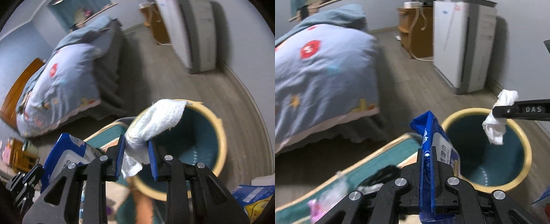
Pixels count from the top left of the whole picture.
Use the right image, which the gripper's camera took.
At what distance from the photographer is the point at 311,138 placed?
0.493 meters

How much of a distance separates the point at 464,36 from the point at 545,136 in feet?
2.239

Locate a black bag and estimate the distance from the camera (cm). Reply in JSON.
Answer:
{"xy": [386, 174], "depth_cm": 28.4}

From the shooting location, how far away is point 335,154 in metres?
0.644

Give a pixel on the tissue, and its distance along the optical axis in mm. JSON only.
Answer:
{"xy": [496, 126], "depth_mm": 216}

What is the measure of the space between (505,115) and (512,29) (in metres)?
0.745

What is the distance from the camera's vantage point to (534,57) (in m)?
0.519

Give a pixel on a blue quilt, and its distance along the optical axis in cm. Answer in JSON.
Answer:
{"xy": [302, 92], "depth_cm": 35.4}

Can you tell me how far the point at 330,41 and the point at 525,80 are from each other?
90.1cm

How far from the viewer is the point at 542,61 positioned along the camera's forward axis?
18.75 inches

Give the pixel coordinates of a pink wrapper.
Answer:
(314, 206)

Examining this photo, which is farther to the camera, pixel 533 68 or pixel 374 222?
pixel 533 68

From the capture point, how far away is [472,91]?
932 mm

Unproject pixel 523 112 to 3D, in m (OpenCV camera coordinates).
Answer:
(0.121, 0.000, 0.130)

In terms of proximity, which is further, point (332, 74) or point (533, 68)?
point (533, 68)

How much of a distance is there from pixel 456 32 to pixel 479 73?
0.313m

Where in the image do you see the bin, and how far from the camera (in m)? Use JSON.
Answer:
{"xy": [527, 150], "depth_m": 0.294}

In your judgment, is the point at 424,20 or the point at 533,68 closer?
the point at 533,68

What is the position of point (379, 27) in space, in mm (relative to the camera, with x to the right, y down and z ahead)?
(-679, -1644, 2517)

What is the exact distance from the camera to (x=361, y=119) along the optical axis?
0.507 meters

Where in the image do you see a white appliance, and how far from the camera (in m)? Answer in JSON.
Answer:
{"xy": [461, 46], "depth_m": 0.705}

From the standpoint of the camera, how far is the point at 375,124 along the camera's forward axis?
0.570m

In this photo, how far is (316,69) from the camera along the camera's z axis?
13.25 inches
